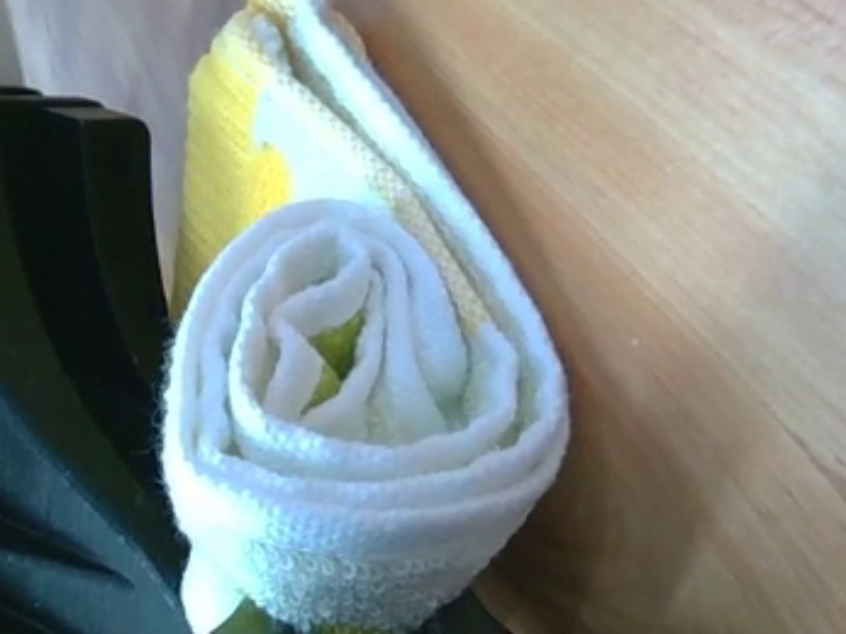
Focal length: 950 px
The towel at x=364, y=430 is at a depth of 12 cm.
